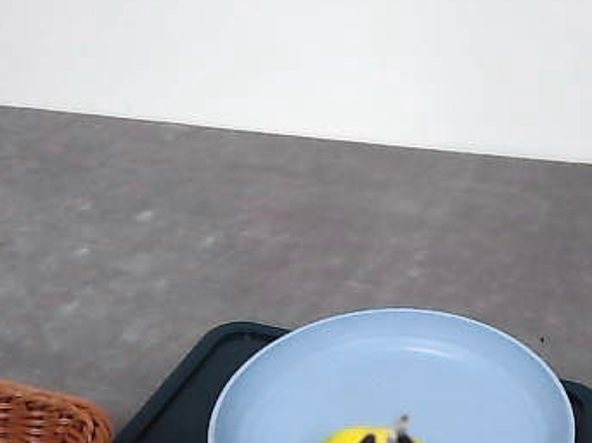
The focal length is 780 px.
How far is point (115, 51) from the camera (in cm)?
84.4
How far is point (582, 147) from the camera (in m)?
0.75
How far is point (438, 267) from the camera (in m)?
0.61
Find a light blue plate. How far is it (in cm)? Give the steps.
Position in the image: (478, 393)
Endpoints: (210, 420), (572, 420)
Size in the image = 572 - 210 = 362 px
Physical size ~ 19.8 cm
Depth = focal length * physical size / size in the image = 780 * 19.8 / 362 = 42.7 cm
